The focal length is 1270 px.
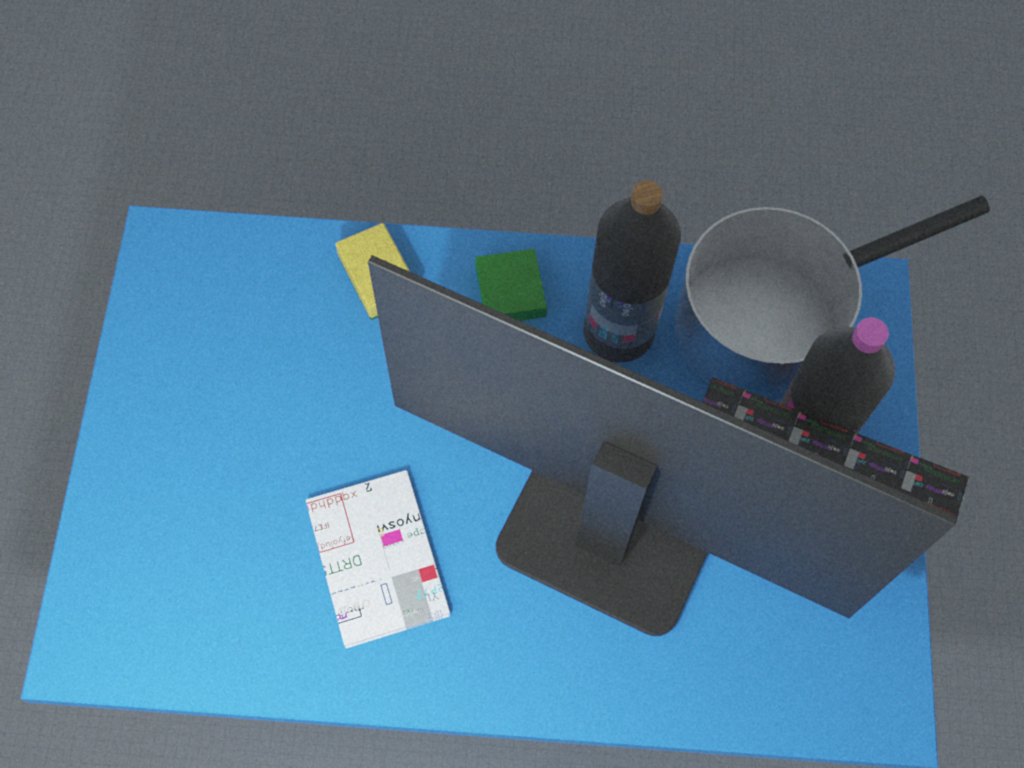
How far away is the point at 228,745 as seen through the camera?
217.4 cm

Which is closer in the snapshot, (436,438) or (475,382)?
(475,382)

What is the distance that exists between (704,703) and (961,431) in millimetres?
1256

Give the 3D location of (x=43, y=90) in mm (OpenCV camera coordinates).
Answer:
(-993, -622, 2701)

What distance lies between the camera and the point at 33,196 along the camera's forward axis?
2597 mm

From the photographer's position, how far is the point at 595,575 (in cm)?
141.7

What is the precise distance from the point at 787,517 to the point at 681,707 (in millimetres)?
326

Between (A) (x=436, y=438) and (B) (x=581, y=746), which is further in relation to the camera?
(B) (x=581, y=746)

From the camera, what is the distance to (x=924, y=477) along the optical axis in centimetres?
128.2

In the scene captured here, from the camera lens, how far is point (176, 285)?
1565 mm

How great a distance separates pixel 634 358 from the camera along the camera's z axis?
5.016 ft

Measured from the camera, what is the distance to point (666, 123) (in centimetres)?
268.8

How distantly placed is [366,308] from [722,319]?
1.419 ft

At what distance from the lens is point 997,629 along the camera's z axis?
2270 mm

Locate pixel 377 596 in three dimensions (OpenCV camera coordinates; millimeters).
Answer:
(-148, 233, 1400)

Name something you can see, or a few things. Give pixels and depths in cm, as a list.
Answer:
- pot (778, 291): 156.8 cm
- book (377, 559): 141.6 cm

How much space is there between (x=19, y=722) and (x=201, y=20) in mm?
1506

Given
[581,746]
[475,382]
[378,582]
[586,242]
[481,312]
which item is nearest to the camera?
[481,312]
